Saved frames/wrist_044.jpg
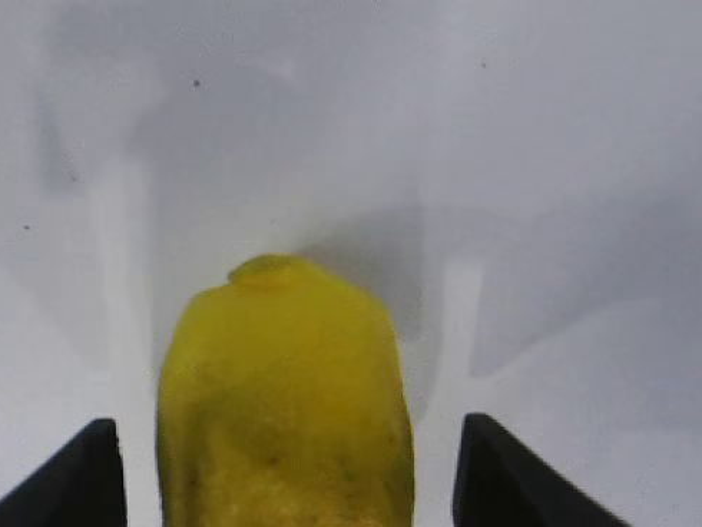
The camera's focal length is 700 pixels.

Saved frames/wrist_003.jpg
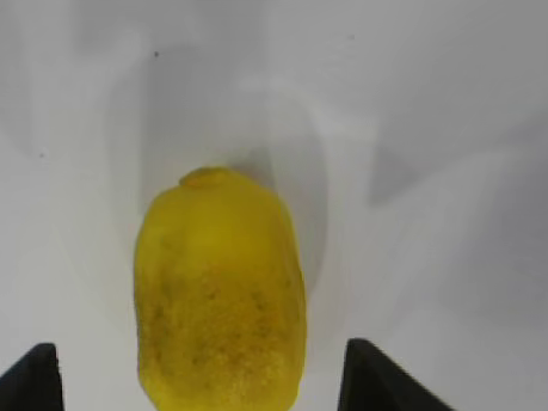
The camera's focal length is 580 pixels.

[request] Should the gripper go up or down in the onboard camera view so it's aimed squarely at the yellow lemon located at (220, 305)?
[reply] up
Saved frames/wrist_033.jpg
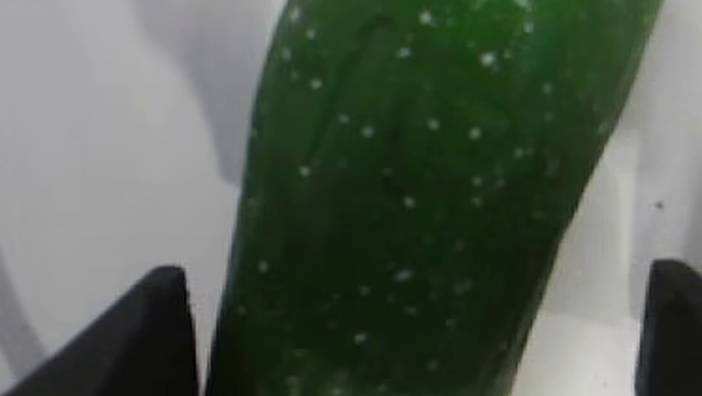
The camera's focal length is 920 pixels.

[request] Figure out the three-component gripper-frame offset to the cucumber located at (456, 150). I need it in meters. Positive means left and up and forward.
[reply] [-0.005, +0.032, -0.014]
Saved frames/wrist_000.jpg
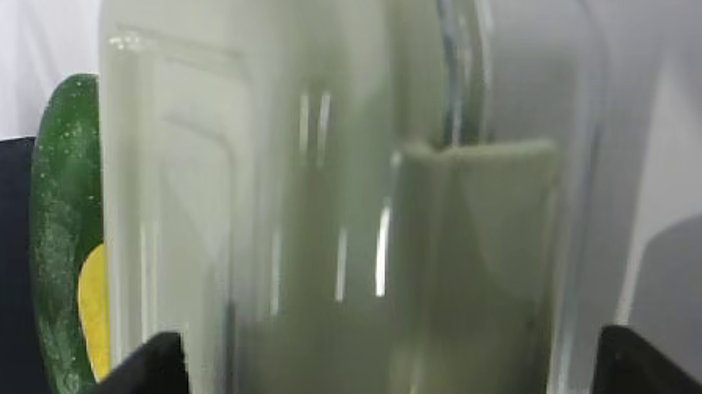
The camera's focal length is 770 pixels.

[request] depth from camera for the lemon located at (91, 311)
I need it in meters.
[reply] 0.251
